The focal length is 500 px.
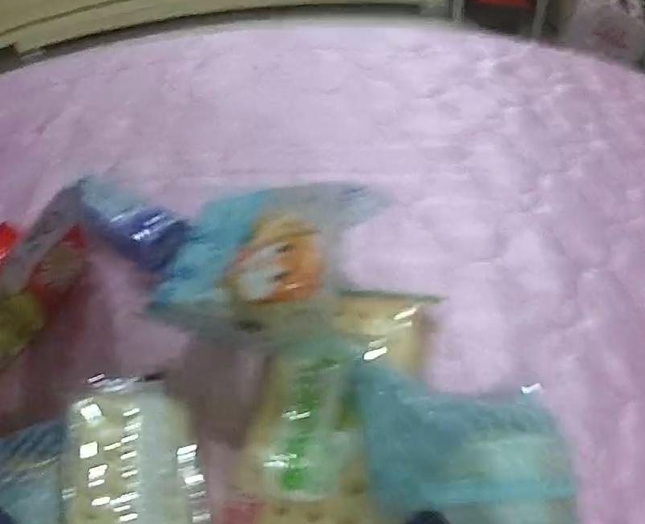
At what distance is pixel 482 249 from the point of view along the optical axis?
9.43 inches

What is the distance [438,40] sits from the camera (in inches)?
15.40

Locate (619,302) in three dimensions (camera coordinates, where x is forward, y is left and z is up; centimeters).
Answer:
(22.4, -15.8, -1.0)

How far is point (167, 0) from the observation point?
132.7cm

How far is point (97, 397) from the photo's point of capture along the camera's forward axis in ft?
0.52

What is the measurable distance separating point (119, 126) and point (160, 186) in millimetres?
80

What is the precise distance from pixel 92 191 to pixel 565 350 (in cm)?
24.3

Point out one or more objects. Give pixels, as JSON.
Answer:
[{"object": "clear-wrapped cracker pack", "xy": [127, 513]}]

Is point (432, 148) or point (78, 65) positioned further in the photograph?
point (78, 65)

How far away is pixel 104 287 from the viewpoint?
0.716 ft

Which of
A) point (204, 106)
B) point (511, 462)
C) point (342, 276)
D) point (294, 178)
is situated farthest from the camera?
point (204, 106)

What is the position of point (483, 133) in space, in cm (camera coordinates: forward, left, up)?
(30.4, -10.7, 8.7)

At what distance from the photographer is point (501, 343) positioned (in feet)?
0.68

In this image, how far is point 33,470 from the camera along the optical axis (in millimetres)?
141

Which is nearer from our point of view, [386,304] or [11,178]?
[386,304]

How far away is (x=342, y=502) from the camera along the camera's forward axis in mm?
141

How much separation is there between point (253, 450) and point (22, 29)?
5.460 feet

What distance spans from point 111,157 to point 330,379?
8.07 inches
